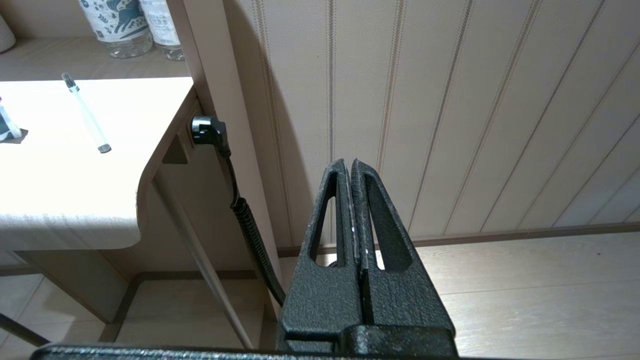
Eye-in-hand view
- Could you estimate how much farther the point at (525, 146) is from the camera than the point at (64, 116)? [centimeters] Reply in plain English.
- About 63.6 cm further away.
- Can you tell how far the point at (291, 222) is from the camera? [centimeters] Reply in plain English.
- It's about 126.7 cm away.
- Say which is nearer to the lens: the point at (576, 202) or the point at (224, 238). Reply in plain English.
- It looks like the point at (224, 238) is nearer.
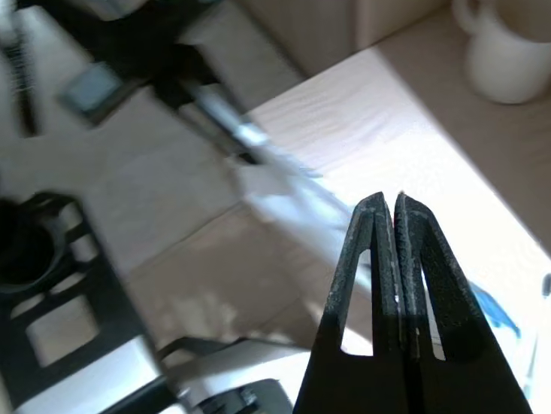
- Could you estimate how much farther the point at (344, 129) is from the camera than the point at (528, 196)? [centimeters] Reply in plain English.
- About 6.8 cm further away.
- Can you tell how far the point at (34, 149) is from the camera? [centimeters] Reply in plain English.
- It's about 161.9 cm away.
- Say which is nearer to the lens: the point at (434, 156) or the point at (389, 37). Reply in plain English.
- It looks like the point at (434, 156) is nearer.
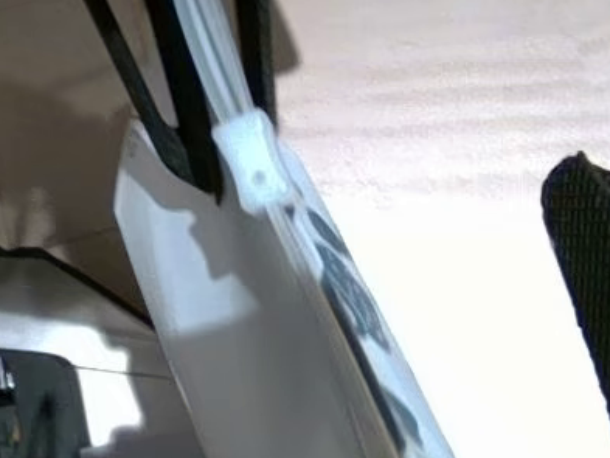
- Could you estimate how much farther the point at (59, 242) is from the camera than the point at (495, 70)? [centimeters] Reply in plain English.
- About 75.2 cm further away.
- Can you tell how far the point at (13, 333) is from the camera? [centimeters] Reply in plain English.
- It's about 80.2 cm away.
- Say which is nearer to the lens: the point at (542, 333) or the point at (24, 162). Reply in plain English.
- It looks like the point at (542, 333) is nearer.
